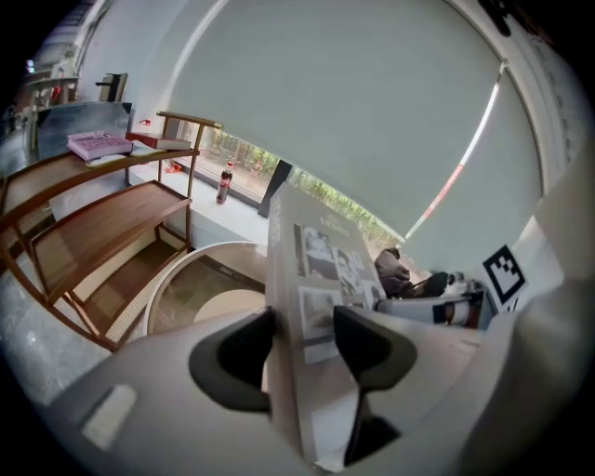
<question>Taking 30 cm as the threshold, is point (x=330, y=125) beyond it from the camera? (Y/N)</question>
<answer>Y.</answer>
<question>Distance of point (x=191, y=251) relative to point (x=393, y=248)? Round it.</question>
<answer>~140 cm.</answer>
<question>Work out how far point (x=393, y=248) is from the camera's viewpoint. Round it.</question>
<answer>~96 cm.</answer>
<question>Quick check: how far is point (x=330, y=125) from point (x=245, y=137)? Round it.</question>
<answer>~41 cm.</answer>
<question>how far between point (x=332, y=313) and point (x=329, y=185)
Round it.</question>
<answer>~66 cm.</answer>
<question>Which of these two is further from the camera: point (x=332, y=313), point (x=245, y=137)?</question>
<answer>Point (x=245, y=137).</answer>
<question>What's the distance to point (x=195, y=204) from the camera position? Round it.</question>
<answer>~62 cm.</answer>
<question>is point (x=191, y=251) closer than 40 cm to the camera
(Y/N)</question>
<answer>N.</answer>
